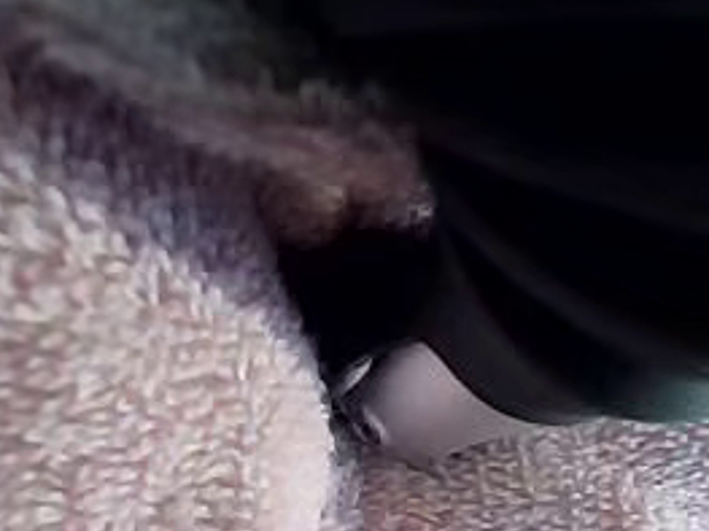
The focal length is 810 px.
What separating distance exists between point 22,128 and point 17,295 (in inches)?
0.61

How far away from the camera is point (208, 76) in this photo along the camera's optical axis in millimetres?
77

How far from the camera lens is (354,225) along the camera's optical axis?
82 mm

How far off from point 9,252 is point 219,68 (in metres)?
0.026

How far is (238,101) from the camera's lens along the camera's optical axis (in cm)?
7.9

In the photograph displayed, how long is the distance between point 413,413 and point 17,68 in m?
0.051

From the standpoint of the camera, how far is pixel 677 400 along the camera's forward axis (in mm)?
74

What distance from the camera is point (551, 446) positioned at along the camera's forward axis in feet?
0.299

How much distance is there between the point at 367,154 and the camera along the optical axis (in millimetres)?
83

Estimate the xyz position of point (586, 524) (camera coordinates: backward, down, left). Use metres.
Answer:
(-0.090, 0.030, -0.026)

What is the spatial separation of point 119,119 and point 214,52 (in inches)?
0.52

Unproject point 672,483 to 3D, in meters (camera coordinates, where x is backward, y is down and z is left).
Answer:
(-0.092, 0.025, -0.036)

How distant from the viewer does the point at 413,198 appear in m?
0.084

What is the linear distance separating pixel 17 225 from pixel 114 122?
14mm

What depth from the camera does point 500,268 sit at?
71 millimetres

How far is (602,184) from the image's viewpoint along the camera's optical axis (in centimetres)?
5.8

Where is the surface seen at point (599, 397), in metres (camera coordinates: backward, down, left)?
(-0.075, 0.012, -0.022)
